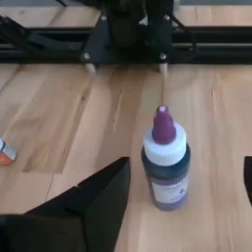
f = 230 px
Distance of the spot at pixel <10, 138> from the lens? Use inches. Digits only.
11.9
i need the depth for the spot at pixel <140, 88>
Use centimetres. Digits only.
32.0
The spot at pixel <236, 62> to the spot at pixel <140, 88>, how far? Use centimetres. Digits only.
15.0
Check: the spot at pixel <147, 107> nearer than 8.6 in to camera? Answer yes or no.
No.
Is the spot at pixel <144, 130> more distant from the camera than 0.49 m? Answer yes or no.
No.
